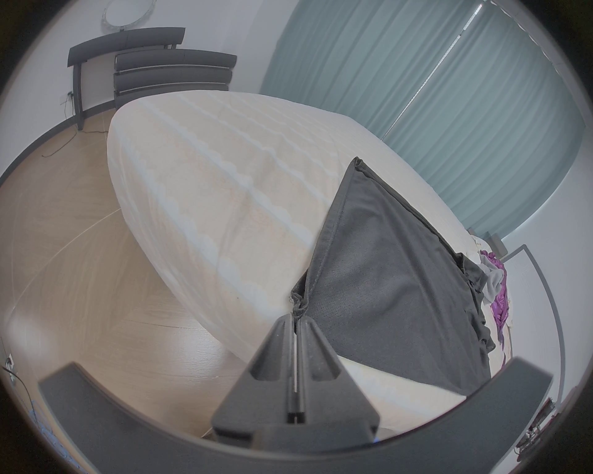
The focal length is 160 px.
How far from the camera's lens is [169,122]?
0.172 metres

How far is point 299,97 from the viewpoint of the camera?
4.772 ft

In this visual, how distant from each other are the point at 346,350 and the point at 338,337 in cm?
1.4

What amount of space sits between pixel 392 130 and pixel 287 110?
1343 millimetres

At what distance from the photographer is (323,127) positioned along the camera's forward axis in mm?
450

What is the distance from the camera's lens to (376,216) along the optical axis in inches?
8.81

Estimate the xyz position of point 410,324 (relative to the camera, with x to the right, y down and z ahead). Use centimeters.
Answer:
(12.5, 9.5, 13.9)

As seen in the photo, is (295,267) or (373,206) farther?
(373,206)

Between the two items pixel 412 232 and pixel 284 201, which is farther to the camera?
pixel 412 232

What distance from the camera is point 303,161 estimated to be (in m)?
0.244

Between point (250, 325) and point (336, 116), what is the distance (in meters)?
1.069

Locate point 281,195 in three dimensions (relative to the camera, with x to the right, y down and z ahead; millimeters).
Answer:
(-16, -48, 178)

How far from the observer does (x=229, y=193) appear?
150 millimetres

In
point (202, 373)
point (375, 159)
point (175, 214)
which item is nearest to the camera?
point (175, 214)

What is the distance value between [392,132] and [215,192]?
171.7cm

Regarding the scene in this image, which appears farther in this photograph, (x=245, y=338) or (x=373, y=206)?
(x=373, y=206)

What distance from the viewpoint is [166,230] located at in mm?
129

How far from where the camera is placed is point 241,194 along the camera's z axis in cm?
15.5

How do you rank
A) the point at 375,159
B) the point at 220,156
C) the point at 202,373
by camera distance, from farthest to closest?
1. the point at 375,159
2. the point at 202,373
3. the point at 220,156

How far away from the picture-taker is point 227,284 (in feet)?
0.391

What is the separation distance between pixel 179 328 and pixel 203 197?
1.449 ft

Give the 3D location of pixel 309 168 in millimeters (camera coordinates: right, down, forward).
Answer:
(20, -109, 239)

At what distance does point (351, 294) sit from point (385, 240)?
0.108 meters
